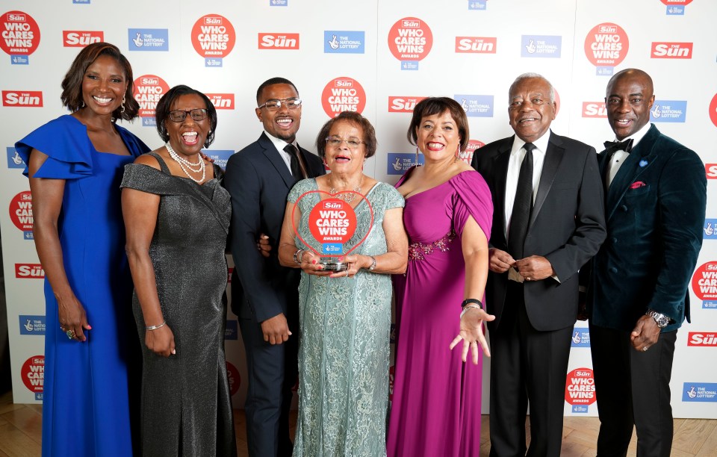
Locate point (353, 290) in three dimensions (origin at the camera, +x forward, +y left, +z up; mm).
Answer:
(1691, 18, -237)

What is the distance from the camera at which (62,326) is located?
1.78m

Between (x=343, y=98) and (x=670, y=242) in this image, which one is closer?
(x=670, y=242)

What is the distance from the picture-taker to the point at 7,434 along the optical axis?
8.87ft

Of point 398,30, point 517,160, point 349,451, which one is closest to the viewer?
point 349,451

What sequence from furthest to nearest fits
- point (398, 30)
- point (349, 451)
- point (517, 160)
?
point (398, 30), point (517, 160), point (349, 451)

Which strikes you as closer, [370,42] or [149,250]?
[149,250]

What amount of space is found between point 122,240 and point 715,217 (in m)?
3.49

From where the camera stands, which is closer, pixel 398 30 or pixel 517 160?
pixel 517 160

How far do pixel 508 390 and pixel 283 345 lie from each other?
1.09m

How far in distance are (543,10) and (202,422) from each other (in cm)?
300

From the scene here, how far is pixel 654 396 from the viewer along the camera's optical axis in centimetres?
195

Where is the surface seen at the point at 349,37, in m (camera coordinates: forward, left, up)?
(2.83, 0.06, 1.21)

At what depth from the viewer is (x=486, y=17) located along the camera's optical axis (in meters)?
2.81

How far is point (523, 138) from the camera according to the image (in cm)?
205

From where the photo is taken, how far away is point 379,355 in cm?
176

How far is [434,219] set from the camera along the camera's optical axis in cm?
181

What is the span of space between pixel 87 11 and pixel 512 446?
3.54m

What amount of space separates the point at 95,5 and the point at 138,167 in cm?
188

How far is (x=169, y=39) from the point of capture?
2861 millimetres

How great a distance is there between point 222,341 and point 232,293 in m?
0.28

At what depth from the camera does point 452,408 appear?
1.89 m

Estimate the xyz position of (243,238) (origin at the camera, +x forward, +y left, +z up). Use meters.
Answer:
(1.86, 0.48, -0.04)
